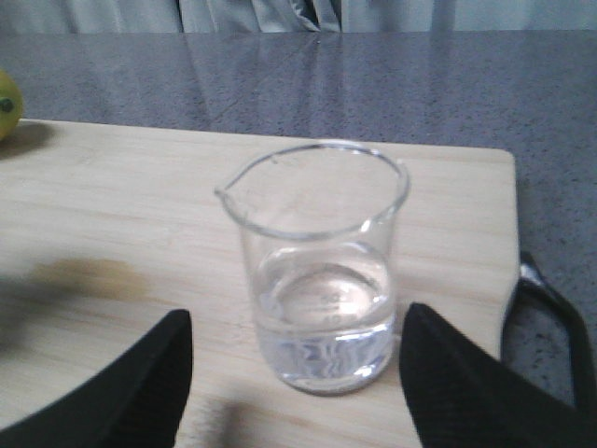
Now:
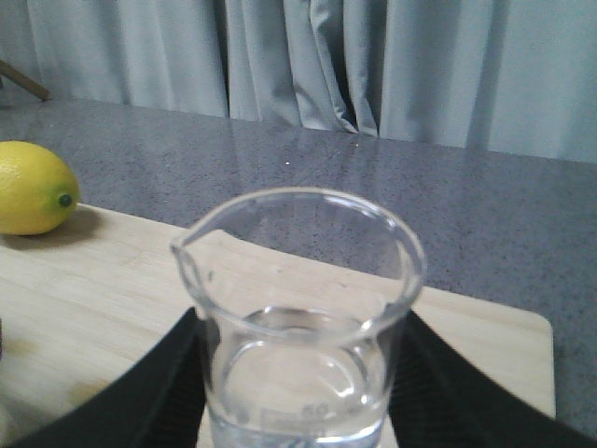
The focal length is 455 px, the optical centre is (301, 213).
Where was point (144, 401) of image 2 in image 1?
on the gripper
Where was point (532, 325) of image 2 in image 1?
[494, 159]
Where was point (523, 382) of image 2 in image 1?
[485, 204]
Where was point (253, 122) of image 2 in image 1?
[208, 34]
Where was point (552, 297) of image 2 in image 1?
[517, 143]
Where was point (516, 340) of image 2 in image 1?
[477, 173]
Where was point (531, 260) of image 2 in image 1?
[496, 116]
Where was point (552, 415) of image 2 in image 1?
[514, 227]
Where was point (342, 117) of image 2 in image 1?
[301, 14]
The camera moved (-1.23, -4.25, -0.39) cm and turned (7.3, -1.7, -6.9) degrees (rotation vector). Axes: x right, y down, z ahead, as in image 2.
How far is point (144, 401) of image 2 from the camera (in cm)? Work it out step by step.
Same point in image 1: it moves with the camera, so can't triangulate
Depth by eye ≈ 7.3 cm
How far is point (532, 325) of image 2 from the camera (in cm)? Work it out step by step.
Same point in image 1: (494, 159)
Lens distortion: small
With the camera's turn undone = (494, 159) rotated by (-7.3, 1.7, 6.9) degrees = (511, 241)
Parallax in y = 241 - 325 = -84 px
Pixels from centre = 241 - 213 = 28 px
Depth = (focal length · move down - pixels from centre · move ahead) / parallax = (455 · (-4.25) - 28 · (-0.39)) / (-84) = (-1933.75 - (-10.92)) / (-84) = -1922.83 / (-84) = 22.9 cm
